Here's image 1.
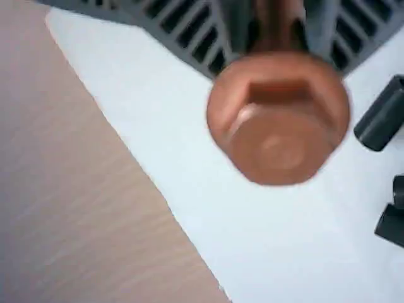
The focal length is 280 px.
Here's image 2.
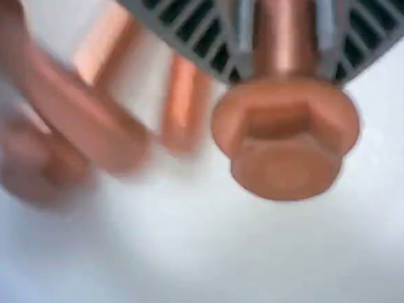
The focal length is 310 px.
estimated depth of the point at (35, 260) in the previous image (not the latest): 26 cm
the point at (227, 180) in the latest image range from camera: 18 cm
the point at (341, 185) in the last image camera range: 18 cm
